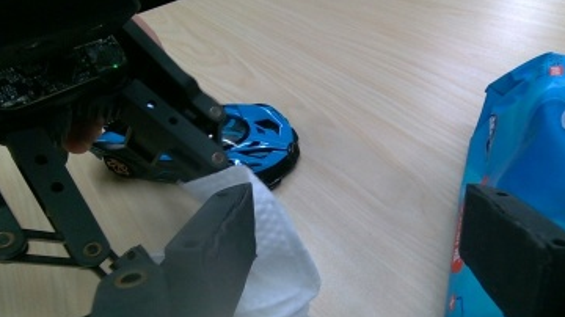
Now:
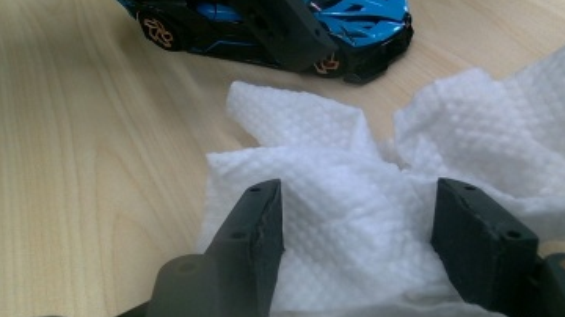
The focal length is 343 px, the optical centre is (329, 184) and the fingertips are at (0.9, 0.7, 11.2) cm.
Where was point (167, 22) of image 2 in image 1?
[123, 161]
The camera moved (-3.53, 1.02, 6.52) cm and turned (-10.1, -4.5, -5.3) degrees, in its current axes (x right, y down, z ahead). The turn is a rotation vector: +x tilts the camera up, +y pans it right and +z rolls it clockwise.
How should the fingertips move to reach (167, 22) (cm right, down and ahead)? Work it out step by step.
Match in image 1: (123, 161)
Lens distortion: small
With the camera's turn undone = (123, 161) rotated by (10.1, 4.5, 5.3) degrees = (158, 84)
Parallax in y = 84 − 22 = 62 px
Pixels from centre = 84 − 184 = -100 px
Depth = (focal length × move down − pixels from centre × move ahead) ÷ parallax = (343 × 1.02 − (-100) × 6.52) ÷ 62 = (349.86 − (-652)) ÷ 62 = 1001.86 ÷ 62 = 16.2 cm
Right of the camera = (x − centre x) × depth ÷ focal length = (167 − 329) × 16.2 ÷ 343 = -7.7 cm
Down from the camera = (y − centre y) × depth ÷ focal length = (22 − 184) × 16.2 ÷ 343 = -7.7 cm
From the fingertips = (right, down, depth) − fingertips = (-7.7, -7.7, 16.2) − (0.9, 0.7, 11.2) = (-8.6, -8.4, 5.0) cm
Would closing now pinch that exact spot? no
